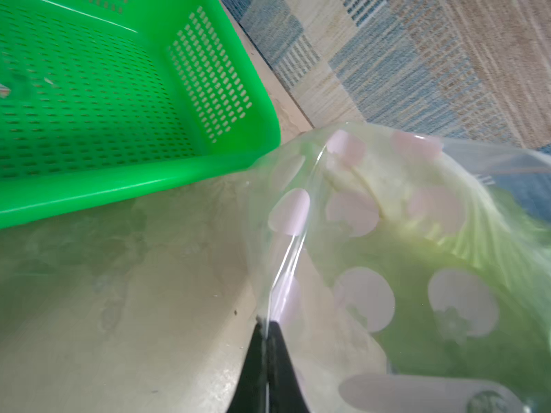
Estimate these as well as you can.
Input: depth from camera for the spot at pixel column 521, row 131
[metres] Roughly is fine.
Output: 0.47
Input: From the camera's point of view, how much farther is the spot at pixel column 71, row 303 than the spot at pixel column 38, row 189 (metres)? Roughly is fine.
Output: 0.05
Input: What depth does the camera see the spot at pixel column 274, row 63 at (metres)? Roughly is fine.
Output: 0.57
Input: What's the straight distance from the spot at pixel column 58, row 76 over to the spot at pixel column 258, row 64 (metres)? Roughly is fine.
Output: 0.38
